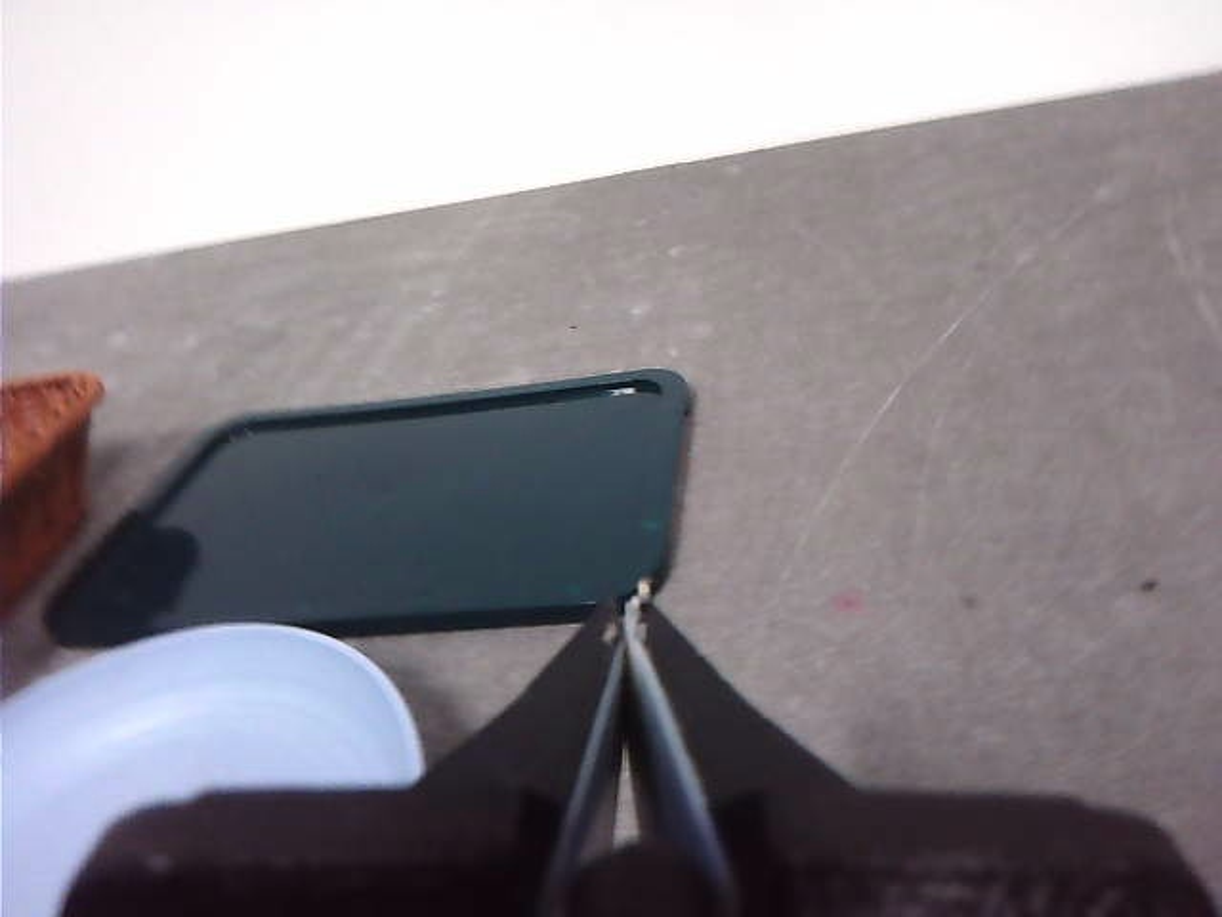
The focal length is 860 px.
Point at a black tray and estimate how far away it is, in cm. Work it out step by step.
Position in the image: (401, 503)
Edges: (87, 556), (681, 488)
Apparent span = √((681 - 87)² + (556 - 488)²) = 598 px
Actual span ≈ 27.1 cm
Depth = focal length · actual span / apparent span = 860 · 27.1 / 598 = 39.0 cm
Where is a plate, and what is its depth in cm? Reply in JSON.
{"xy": [193, 719], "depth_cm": 30.1}
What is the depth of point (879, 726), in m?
0.24
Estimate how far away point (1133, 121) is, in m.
0.59
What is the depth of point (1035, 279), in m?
0.43
